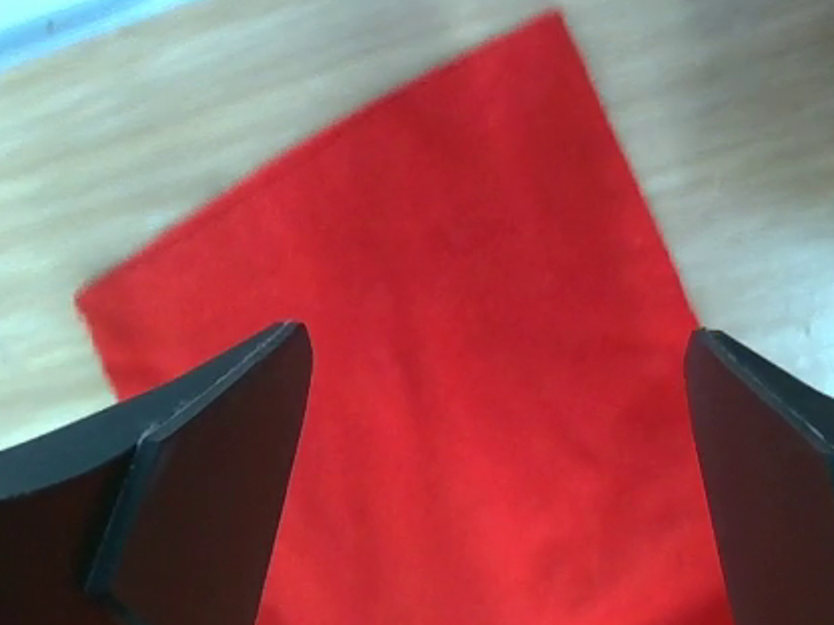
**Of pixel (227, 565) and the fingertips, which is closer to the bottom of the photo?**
Pixel (227, 565) is nearer the bottom of the photo than the fingertips.

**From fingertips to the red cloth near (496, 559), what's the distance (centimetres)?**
Around 10.2 centimetres, I'd say.

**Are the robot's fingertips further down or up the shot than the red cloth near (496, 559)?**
In the shot, the robot's fingertips appear further up.

